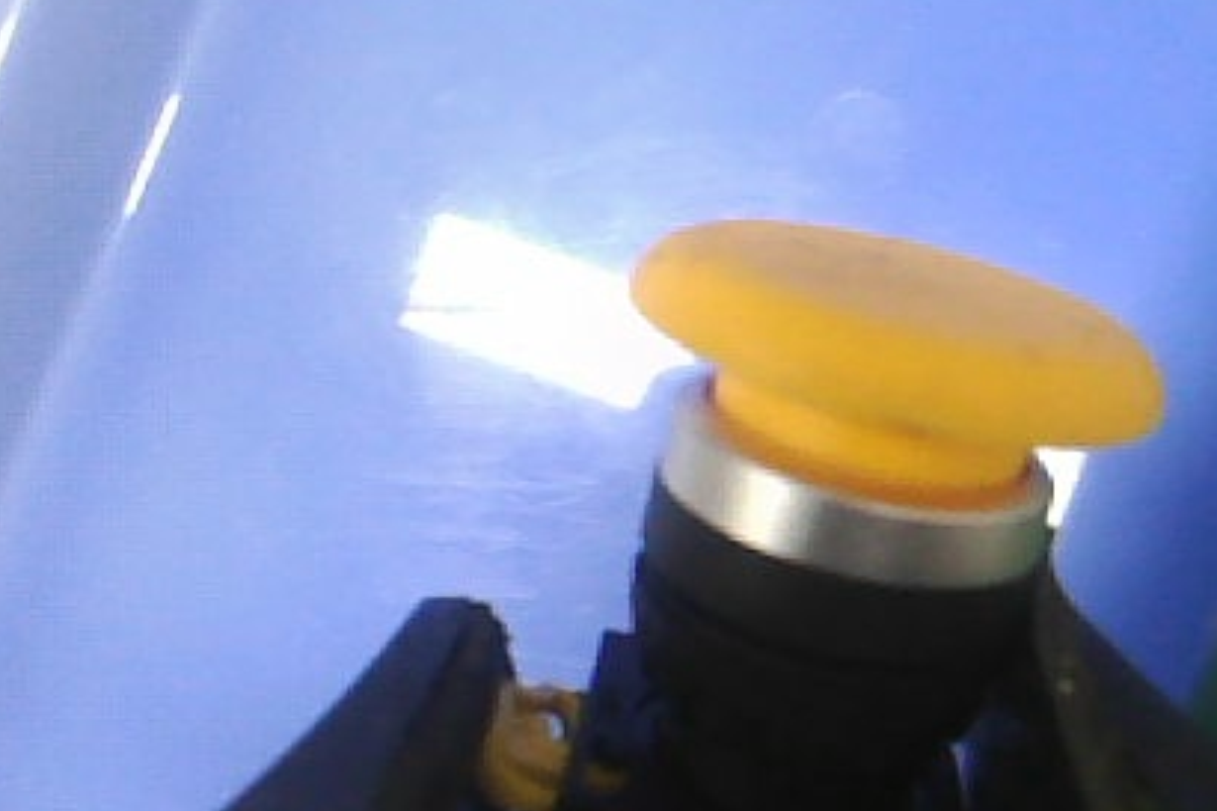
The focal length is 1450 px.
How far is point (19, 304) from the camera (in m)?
0.23
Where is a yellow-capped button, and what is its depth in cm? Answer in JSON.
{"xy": [897, 372], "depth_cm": 10.6}
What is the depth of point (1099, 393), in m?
0.11
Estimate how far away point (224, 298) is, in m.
0.24
